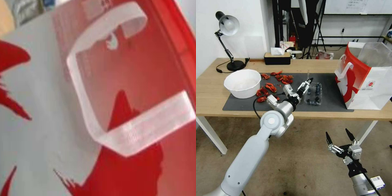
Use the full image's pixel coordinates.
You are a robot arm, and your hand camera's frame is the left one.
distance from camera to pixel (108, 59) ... 37 cm
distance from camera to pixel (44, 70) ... 39 cm
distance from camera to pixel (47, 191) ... 34 cm
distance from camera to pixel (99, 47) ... 38 cm
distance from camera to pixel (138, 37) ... 37 cm
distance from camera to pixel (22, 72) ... 40 cm
